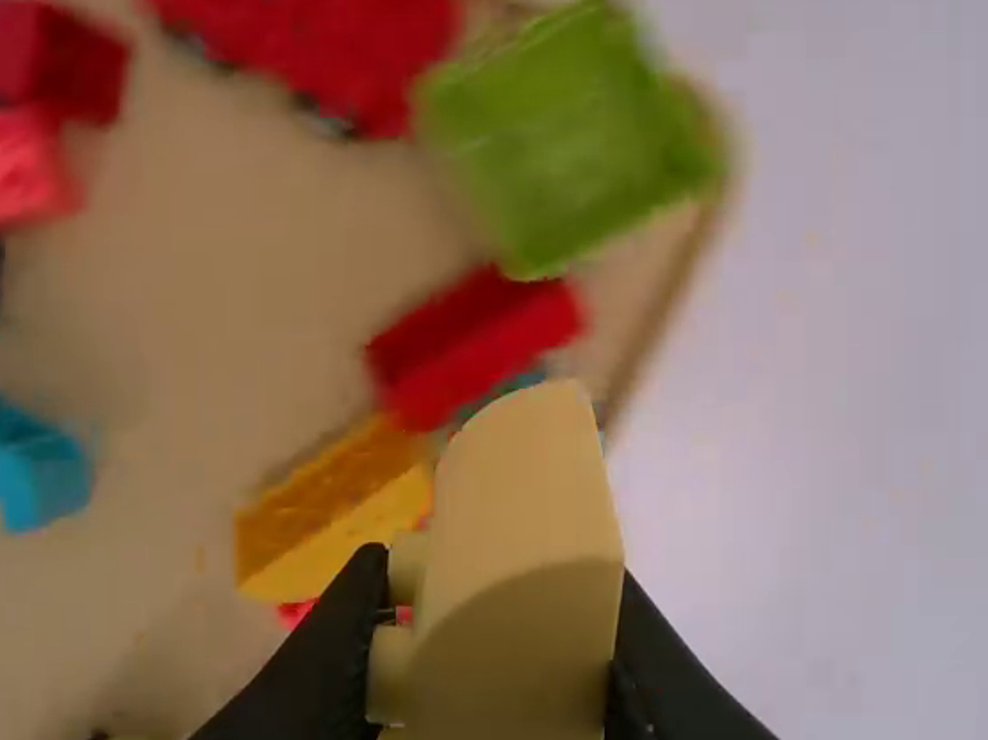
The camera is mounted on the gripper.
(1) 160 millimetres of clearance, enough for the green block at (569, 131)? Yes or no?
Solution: yes
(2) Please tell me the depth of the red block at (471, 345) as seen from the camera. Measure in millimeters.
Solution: The camera sees the red block at (471, 345) at a depth of 197 millimetres.
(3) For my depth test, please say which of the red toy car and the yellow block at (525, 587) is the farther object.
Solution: Between the red toy car and the yellow block at (525, 587), the more distant from the lens is the red toy car.
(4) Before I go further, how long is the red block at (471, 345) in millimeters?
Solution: A ruler laid along the red block at (471, 345) would read about 62 millimetres.
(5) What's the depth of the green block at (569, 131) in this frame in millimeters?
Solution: Looking through the camera, the green block at (569, 131) is about 201 millimetres away.
